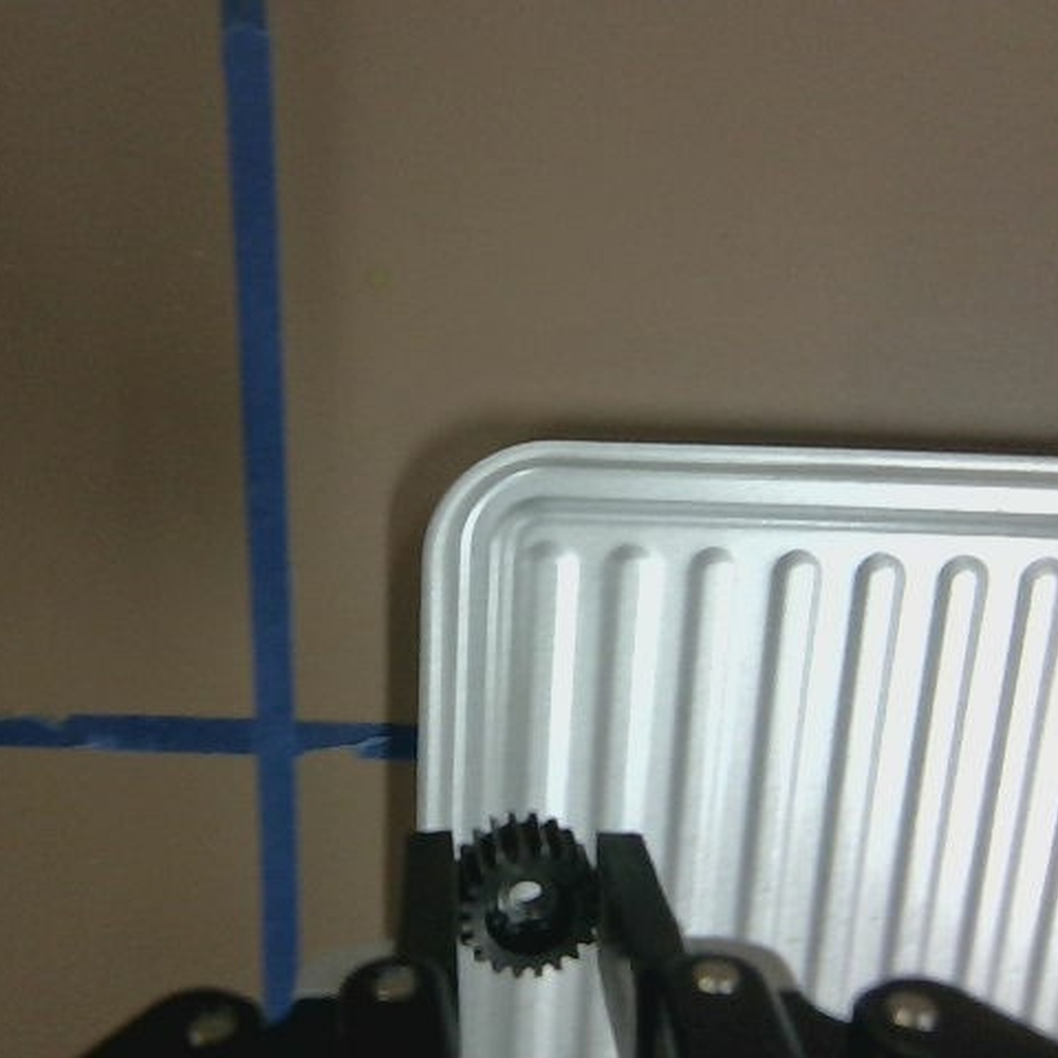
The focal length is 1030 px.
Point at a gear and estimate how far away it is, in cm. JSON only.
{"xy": [525, 871], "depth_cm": 14.5}
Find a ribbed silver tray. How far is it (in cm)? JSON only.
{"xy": [845, 673], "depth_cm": 25.2}
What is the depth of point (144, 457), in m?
0.24
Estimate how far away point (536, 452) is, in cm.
23.1
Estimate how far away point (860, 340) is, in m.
0.24
